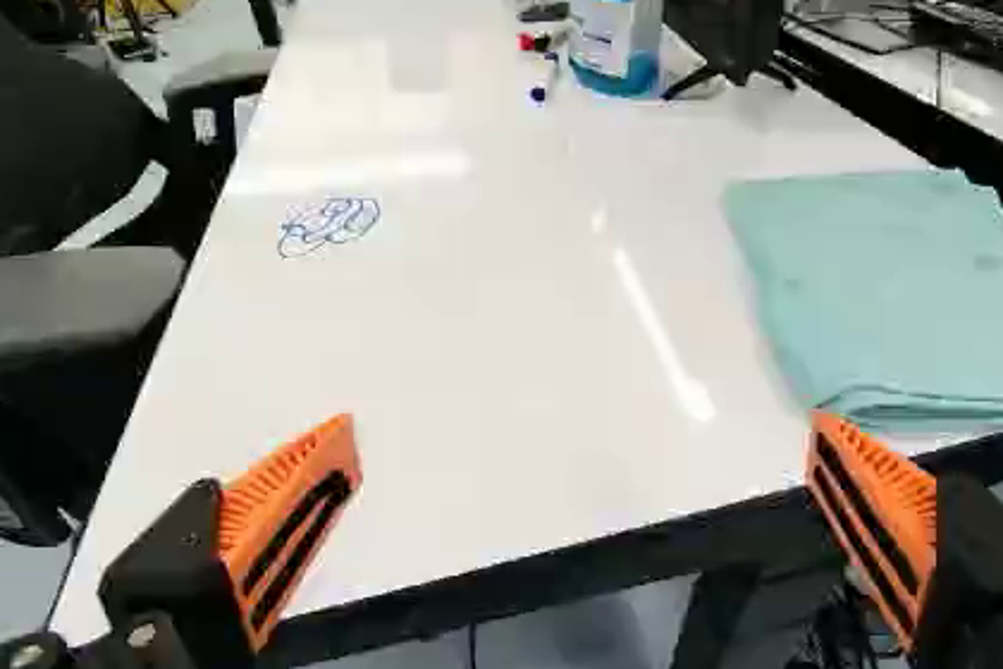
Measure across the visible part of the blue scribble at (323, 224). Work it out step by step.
True size ≈ 7.4 cm
Edges: (279, 234), (381, 211)
Apparent size = √((381 - 279)² + (234 - 211)²) = 105 px
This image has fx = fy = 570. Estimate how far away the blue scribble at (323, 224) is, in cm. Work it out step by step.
Distance = focal length · true size / apparent size = 570 · 7.4 / 105 = 40.2 cm
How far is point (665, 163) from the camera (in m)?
0.51
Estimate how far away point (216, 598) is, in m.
0.11
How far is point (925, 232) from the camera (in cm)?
39.0
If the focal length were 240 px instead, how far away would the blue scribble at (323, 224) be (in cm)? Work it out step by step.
Distance = focal length · true size / apparent size = 240 · 7.4 / 105 = 16.9 cm
